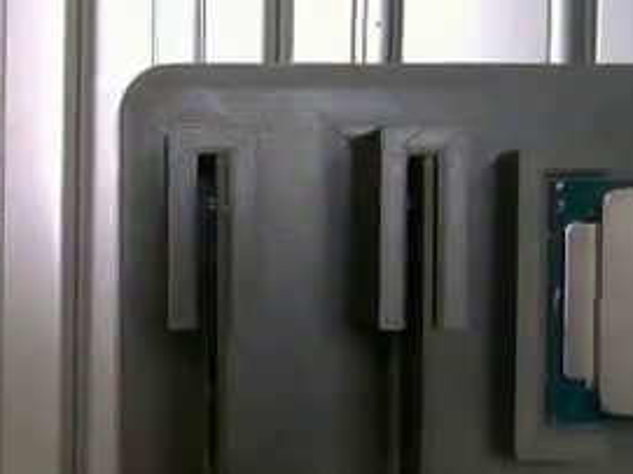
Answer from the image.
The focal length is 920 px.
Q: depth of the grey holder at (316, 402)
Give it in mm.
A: 181
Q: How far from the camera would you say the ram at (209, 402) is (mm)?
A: 176
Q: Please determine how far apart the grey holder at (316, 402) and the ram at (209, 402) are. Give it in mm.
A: 21
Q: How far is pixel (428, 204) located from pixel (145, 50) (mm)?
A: 66
